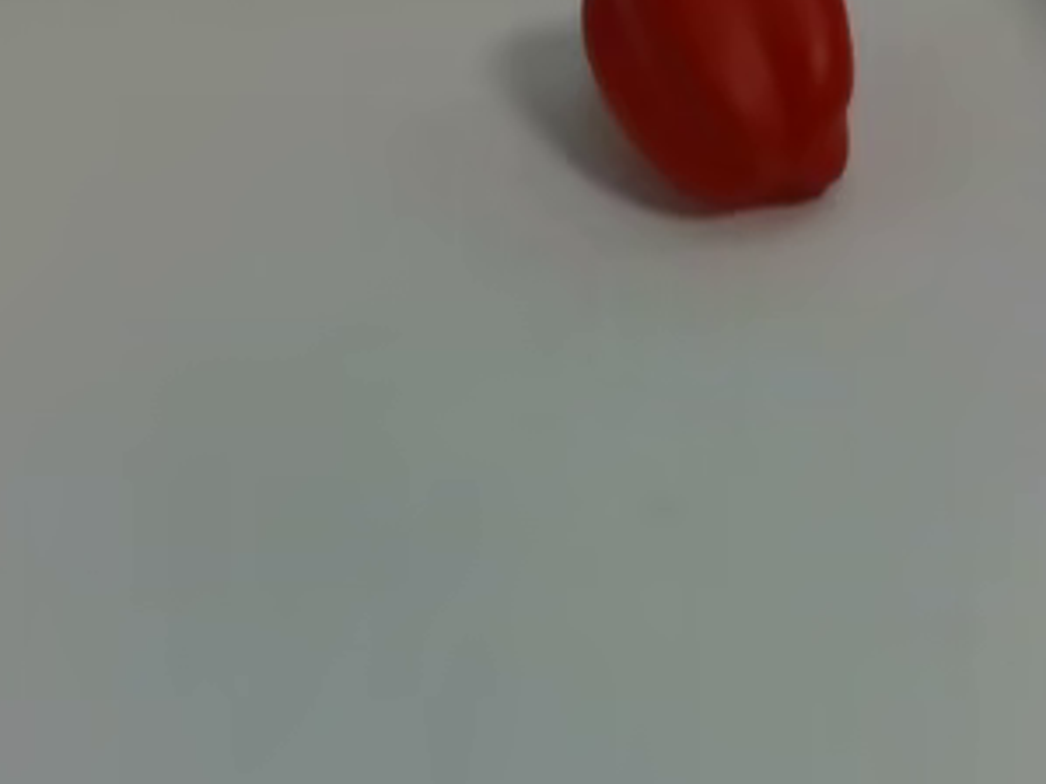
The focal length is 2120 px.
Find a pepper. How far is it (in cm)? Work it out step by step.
Position in the image: (718, 40)
Edges: (590, 55), (847, 28)
Size in the image = sqrt((847 - 590)^2 + (55 - 28)^2) = 258 px
Actual size: about 6.7 cm
Distance from the camera = focal length * actual size / size in the image = 2120 * 6.7 / 258 = 55.1 cm
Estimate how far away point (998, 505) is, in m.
0.484
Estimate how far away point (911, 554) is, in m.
0.476
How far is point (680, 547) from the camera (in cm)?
48.2
